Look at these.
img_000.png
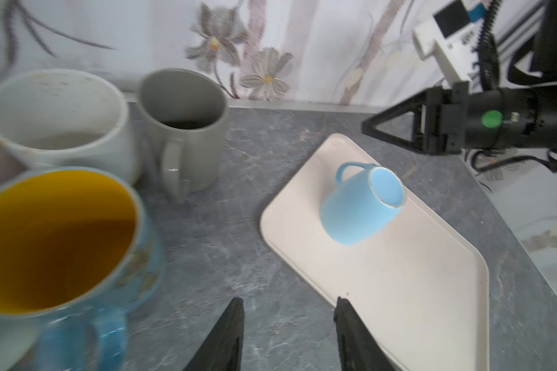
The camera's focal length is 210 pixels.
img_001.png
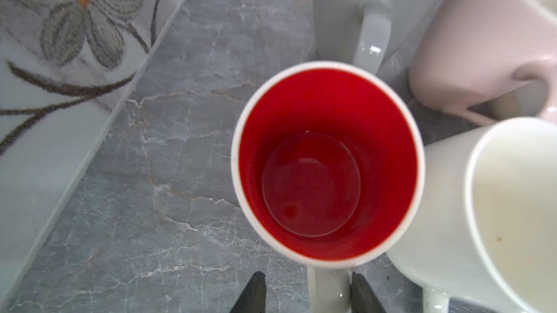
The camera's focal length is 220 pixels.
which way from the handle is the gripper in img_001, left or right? left
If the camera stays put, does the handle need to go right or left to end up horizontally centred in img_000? right
